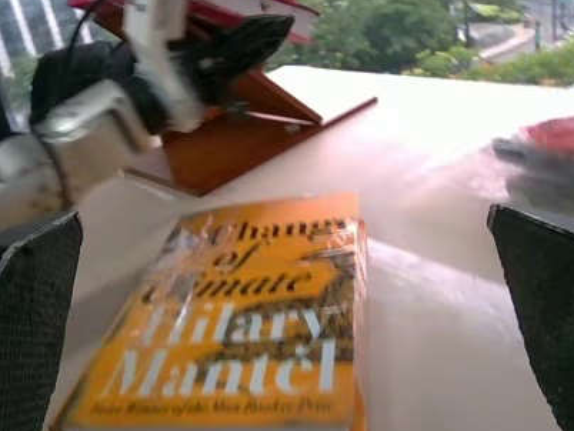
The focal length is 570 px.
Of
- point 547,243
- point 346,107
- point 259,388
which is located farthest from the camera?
point 346,107

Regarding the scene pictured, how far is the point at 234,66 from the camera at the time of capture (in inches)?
15.28

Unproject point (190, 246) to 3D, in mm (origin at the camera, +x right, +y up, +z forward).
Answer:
(-64, -20, 371)

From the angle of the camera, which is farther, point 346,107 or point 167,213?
point 346,107

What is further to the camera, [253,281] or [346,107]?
[346,107]

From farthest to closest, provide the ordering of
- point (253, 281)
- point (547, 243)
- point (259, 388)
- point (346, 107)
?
point (346, 107) > point (253, 281) > point (259, 388) > point (547, 243)

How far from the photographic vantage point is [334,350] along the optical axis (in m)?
0.259

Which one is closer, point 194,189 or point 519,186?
point 519,186

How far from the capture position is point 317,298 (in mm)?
294

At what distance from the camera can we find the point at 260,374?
0.255 meters

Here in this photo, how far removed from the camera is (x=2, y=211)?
0.315 meters

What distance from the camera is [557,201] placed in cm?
35.8

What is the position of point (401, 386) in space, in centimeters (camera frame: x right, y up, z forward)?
(5.1, -7.7, 26.7)

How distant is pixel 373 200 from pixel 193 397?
22.6 cm

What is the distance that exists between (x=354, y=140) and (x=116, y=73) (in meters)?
0.253

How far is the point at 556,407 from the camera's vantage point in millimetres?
87

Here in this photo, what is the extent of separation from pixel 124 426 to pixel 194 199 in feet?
0.912

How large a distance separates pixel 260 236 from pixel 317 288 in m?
0.073

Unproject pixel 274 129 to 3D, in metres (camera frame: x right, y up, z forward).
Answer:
(-0.013, 0.092, 0.600)

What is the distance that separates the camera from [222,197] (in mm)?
488

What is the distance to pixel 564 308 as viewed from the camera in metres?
0.084

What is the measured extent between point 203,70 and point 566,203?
0.798ft
